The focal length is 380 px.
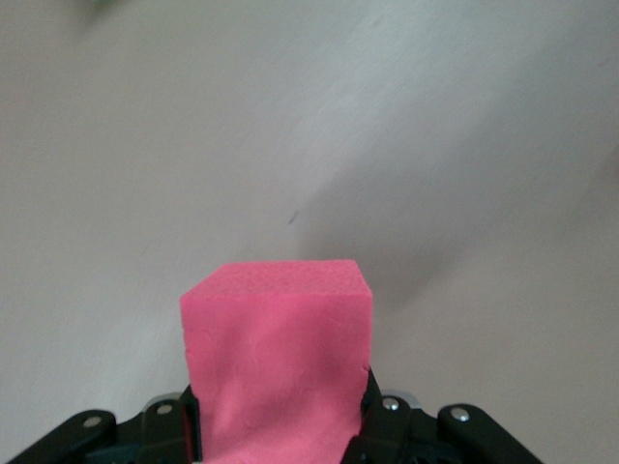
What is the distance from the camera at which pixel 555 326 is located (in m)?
0.22

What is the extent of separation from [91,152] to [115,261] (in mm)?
68

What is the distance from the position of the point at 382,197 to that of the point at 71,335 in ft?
0.70

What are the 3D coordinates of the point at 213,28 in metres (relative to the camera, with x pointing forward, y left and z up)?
(0.214, 0.057, 0.118)

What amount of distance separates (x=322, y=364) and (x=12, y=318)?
0.756 feet

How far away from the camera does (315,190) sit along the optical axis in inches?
8.64

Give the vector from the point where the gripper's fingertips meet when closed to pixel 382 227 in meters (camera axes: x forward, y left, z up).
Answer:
(0.056, -0.052, 0.063)

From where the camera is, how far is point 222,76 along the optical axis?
21.6 cm

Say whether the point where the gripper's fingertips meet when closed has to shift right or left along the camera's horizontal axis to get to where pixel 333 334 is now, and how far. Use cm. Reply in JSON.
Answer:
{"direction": "right", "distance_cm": 1.7}

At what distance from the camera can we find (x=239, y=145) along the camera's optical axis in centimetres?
21.9

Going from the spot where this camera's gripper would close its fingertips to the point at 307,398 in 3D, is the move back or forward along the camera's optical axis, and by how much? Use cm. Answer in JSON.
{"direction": "back", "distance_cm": 4.7}

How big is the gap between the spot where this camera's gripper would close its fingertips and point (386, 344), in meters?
0.08

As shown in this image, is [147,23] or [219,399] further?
[147,23]

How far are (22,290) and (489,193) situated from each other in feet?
0.96

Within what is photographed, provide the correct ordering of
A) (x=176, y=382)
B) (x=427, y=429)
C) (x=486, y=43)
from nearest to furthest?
(x=427, y=429) < (x=486, y=43) < (x=176, y=382)

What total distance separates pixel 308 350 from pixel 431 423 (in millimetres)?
43

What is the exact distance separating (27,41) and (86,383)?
213mm

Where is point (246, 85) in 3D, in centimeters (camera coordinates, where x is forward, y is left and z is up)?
(21.6, 3.8, 8.6)

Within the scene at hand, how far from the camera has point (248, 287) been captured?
0.398ft

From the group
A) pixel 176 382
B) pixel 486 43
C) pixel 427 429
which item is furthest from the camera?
pixel 176 382

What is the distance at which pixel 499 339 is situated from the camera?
22.2 centimetres

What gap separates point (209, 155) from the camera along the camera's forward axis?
22.1 centimetres

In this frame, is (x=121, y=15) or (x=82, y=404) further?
(x=82, y=404)

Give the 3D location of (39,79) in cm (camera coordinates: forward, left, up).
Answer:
(22.2, 16.3, 9.2)

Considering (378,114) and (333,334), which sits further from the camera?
(378,114)

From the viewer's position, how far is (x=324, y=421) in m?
0.12

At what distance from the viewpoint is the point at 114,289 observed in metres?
0.23
